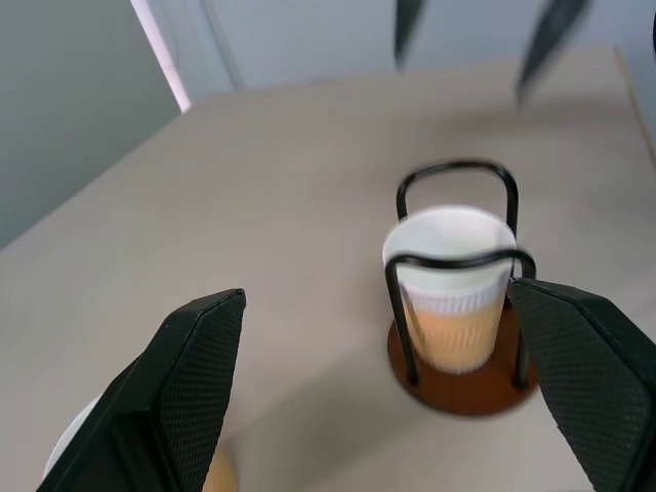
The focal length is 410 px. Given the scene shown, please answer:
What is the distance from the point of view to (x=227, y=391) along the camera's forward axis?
8.8 cm

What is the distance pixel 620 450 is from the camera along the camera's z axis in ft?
0.21

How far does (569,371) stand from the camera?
0.08 meters

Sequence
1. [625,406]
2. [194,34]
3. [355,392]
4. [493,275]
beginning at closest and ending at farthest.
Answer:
1. [625,406]
2. [493,275]
3. [355,392]
4. [194,34]

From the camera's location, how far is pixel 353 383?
0.894 feet

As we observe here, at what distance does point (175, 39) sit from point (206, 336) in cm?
101.8

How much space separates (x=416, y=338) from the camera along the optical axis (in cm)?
24.5

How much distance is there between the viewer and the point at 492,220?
209mm

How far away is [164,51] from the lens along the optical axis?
0.91 m

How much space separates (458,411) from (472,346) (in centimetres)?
3.8

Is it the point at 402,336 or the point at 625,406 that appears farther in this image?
the point at 402,336

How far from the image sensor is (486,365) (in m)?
0.25

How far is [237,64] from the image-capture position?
947mm

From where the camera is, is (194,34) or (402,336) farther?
(194,34)

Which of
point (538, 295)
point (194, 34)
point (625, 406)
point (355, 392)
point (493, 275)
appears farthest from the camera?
point (194, 34)

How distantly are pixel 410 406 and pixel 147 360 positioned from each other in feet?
0.71

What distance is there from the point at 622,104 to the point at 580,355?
491mm

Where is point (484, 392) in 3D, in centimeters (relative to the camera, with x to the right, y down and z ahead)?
(9.0, 8.4, 23.6)

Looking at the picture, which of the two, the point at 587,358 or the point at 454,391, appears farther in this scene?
the point at 454,391

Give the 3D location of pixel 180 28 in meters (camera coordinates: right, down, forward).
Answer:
(-0.335, -0.497, 0.908)

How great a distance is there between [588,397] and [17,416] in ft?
1.31

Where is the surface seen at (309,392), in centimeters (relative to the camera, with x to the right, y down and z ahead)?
(-1.4, 9.8, 27.6)
